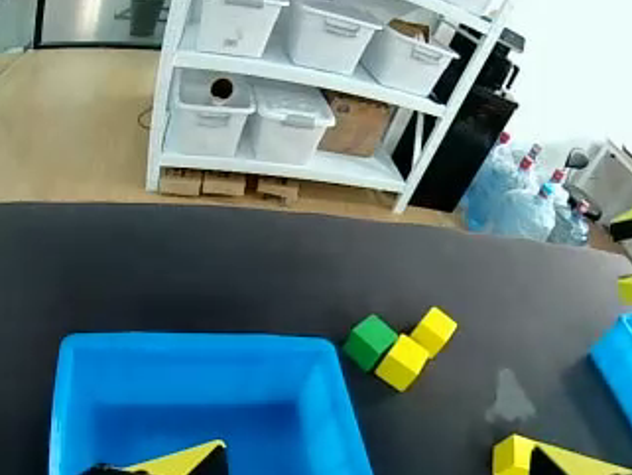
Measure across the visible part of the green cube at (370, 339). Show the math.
Actual size ~ 4.1 cm
Edges: (352, 358), (387, 323)
Apparent size = sqrt((387 - 352)**2 + (358 - 323)**2) = 49 px
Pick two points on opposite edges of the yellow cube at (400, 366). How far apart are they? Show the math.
Actual size ~ 4.1 cm
Edges: (388, 383), (417, 344)
Apparent size = sqrt((417 - 388)**2 + (383 - 344)**2) = 49 px
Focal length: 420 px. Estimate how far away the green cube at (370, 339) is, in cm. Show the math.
Distance from the camera = focal length * actual size / apparent size = 420 * 4.1 / 49 = 35.1 cm
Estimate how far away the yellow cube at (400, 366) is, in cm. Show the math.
Distance from the camera = focal length * actual size / apparent size = 420 * 4.1 / 49 = 35.1 cm
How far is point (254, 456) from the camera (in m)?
0.258
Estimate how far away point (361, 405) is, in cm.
32.3
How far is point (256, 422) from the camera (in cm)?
27.4
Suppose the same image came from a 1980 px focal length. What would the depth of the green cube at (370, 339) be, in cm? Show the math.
Distance from the camera = focal length * actual size / apparent size = 1980 * 4.1 / 49 = 165.7 cm
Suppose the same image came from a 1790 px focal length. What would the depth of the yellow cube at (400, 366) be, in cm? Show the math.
Distance from the camera = focal length * actual size / apparent size = 1790 * 4.1 / 49 = 149.8 cm
